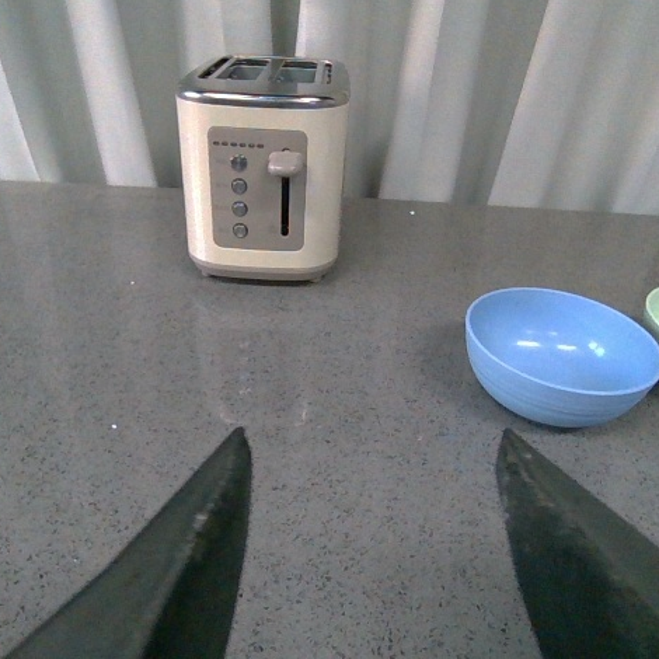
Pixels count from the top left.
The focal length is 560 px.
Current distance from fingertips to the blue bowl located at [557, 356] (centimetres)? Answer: roughly 38.8cm
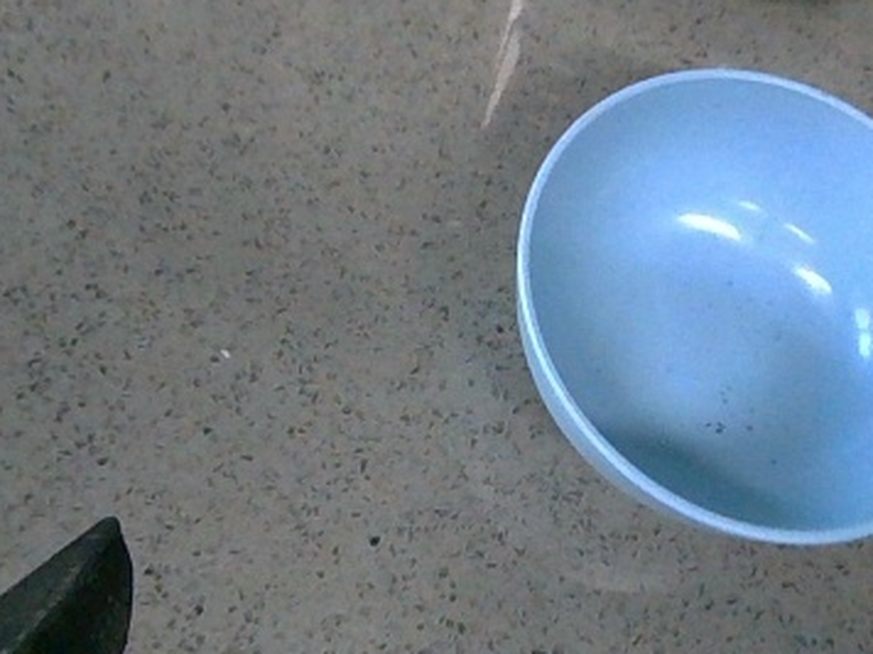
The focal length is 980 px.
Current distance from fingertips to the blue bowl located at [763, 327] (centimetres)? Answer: roughly 22.8cm
